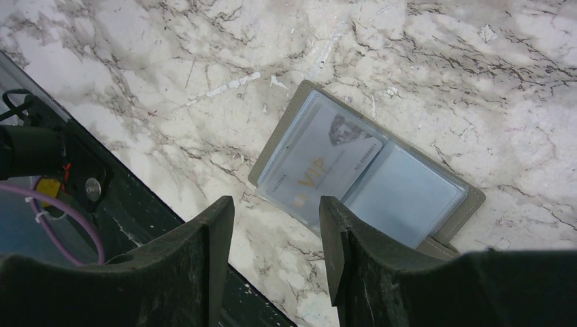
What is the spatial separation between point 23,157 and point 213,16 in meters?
0.28

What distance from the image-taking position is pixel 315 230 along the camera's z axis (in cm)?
24.7

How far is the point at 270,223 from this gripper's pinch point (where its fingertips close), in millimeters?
128

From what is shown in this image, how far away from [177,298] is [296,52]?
0.22 meters

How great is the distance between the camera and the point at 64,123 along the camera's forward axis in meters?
0.39

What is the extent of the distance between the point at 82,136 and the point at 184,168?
178 millimetres

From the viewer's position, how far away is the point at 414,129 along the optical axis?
216mm

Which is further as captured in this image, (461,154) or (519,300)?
(461,154)

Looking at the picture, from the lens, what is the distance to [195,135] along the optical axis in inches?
11.86

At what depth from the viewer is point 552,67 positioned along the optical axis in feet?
0.59

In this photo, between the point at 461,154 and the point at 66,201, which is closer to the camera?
the point at 461,154

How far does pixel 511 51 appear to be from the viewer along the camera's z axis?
18.8 cm

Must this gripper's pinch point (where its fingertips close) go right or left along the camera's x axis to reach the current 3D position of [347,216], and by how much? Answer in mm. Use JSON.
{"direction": "right", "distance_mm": 28}

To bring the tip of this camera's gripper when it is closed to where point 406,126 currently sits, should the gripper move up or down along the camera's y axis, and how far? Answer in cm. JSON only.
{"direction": "up", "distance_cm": 4.7}

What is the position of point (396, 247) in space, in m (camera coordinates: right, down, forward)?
(0.029, 0.023, 0.082)

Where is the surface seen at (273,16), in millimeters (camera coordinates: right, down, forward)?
(-15, -130, 256)

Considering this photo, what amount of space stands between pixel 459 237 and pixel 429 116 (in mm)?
89

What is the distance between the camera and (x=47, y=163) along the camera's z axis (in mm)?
363

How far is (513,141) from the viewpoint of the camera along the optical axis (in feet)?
0.63

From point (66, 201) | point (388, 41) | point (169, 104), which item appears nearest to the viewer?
point (388, 41)

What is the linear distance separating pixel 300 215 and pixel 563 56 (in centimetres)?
20.2

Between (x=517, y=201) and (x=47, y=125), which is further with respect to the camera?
(x=47, y=125)

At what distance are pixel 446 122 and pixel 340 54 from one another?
0.10 m

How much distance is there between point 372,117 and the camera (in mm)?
228

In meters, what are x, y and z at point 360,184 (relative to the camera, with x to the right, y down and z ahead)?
(0.053, 0.014, 0.223)

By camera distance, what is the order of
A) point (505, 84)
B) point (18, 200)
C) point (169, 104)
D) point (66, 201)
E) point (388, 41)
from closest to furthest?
point (505, 84)
point (388, 41)
point (169, 104)
point (66, 201)
point (18, 200)

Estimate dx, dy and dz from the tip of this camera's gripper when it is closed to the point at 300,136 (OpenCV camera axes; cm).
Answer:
(1.4, -4.0, 7.5)
